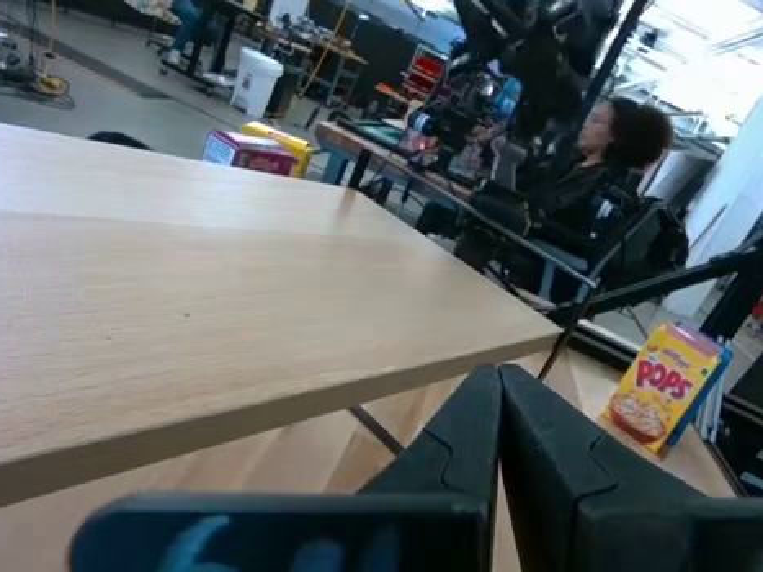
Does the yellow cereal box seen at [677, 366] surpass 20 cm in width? Nope.
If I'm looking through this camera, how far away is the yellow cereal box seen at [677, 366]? 0.592 m.
